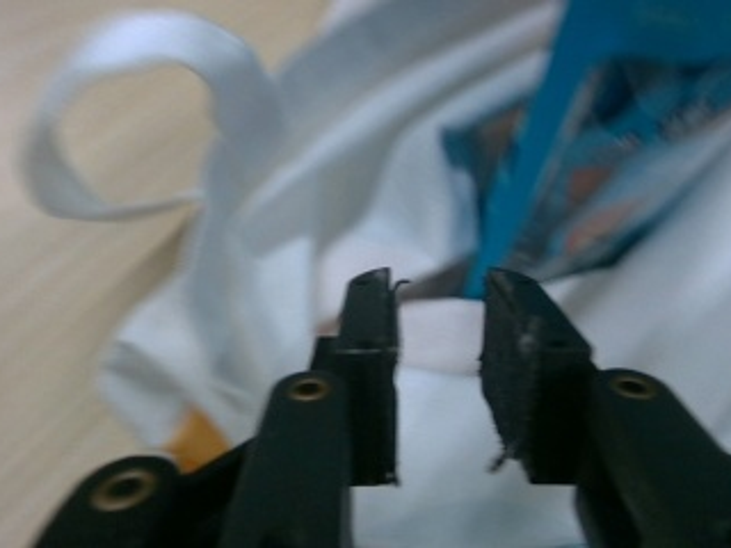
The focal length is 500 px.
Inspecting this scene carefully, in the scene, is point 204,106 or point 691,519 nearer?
point 691,519

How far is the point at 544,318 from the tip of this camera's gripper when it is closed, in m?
0.03

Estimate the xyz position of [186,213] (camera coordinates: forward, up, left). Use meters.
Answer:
(0.248, 0.030, 0.087)

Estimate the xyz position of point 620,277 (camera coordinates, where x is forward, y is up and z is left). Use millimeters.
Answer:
(196, -1, -105)

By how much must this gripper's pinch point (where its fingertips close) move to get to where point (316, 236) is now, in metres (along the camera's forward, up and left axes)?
(0.122, 0.025, 0.040)

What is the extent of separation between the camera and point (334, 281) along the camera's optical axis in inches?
8.95

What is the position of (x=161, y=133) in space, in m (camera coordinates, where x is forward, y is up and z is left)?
(0.268, 0.074, 0.107)

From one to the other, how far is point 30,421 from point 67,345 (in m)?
0.03

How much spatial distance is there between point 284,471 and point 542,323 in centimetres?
4.7

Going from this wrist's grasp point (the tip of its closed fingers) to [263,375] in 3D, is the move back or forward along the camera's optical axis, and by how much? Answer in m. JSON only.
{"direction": "forward", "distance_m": 0.094}

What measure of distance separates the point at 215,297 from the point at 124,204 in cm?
7.6

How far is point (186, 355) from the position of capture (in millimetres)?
205

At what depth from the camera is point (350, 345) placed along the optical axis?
0.08m

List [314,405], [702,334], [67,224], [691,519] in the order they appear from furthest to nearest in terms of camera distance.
[67,224] → [702,334] → [314,405] → [691,519]

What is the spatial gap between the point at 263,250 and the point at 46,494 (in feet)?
0.41

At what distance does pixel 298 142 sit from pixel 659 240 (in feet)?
0.56

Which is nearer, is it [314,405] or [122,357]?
[314,405]

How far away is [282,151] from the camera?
24.4 centimetres

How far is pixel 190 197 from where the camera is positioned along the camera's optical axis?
0.25 meters

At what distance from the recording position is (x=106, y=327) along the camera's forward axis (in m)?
0.22

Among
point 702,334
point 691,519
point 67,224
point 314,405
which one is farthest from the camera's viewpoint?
point 67,224

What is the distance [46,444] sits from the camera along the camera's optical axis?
0.20m

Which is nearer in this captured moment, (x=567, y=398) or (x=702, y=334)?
(x=567, y=398)

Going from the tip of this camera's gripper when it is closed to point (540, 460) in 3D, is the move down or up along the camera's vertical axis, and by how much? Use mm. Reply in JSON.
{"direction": "down", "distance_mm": 22}

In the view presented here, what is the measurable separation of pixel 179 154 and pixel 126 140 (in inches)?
1.13

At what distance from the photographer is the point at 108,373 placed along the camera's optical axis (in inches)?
8.38

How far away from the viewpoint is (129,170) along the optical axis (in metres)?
0.26
